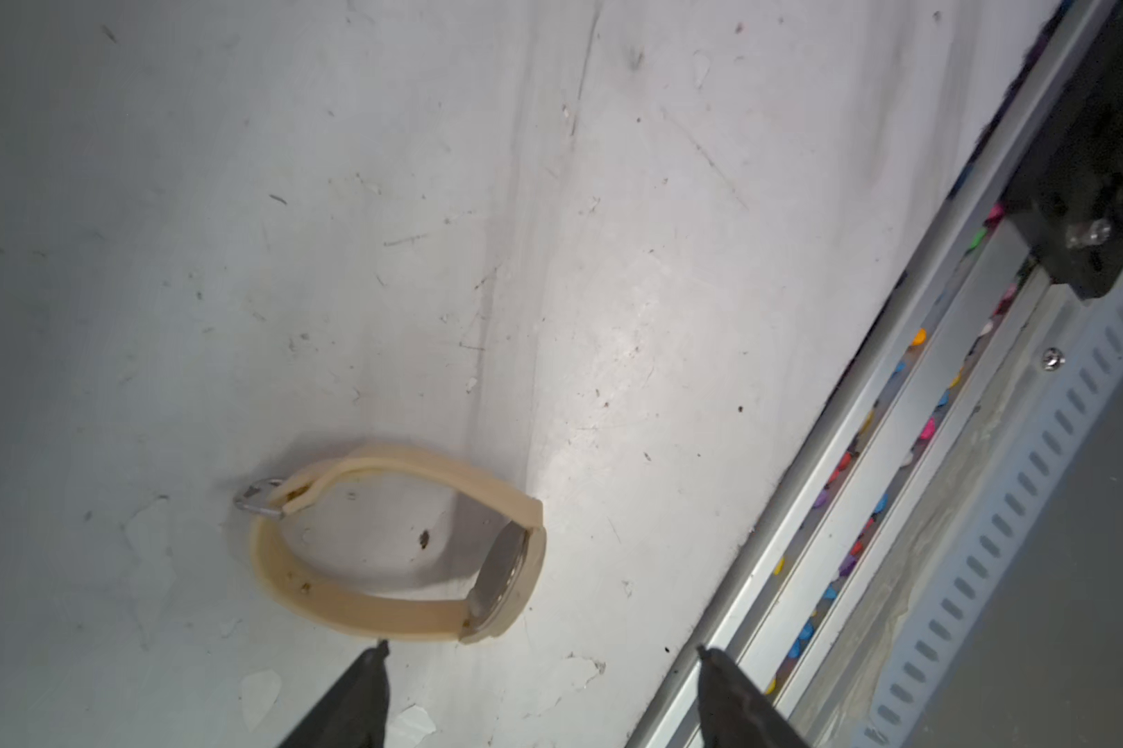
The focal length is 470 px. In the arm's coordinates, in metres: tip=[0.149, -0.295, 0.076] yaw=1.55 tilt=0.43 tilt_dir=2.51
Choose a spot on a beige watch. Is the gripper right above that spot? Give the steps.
Beige watch: at (377, 611)
Going straight down, the gripper lands at: (522, 604)
Error right in the picture: about -0.038 m
Error up in the picture: about -0.009 m
Picture right, in the arm's axes = (cos(yaw), sin(yaw)) = (cos(1.55), sin(1.55)) = (0.021, 1.000)
Picture up, in the arm's axes = (-sin(yaw), cos(yaw)) = (-1.000, 0.021)
Move = error right * picture right + error up * picture up = -0.038 * (0.021, 1.000) + (-0.009) * (-1.000, 0.021) = (0.008, -0.038) m
Goal = tip + move = (0.149, -0.295) + (0.008, -0.038) = (0.157, -0.333) m
Distance to move = sqrt(0.008^2 + (-0.038)^2) = 0.039 m
Lined up (within 0.02 m)? 0.039 >= 0.02, so no
